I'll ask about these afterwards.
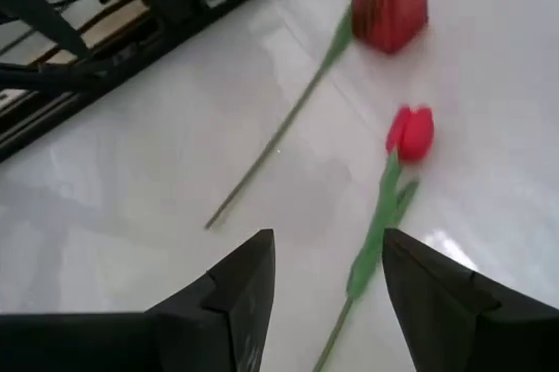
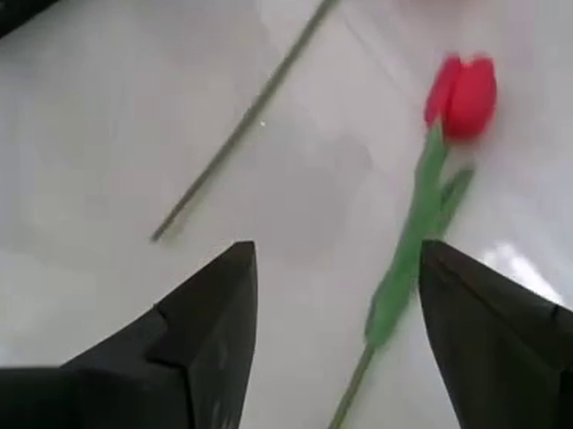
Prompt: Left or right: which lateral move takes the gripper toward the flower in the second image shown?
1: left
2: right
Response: 2

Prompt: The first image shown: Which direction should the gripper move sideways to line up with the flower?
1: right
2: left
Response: 1

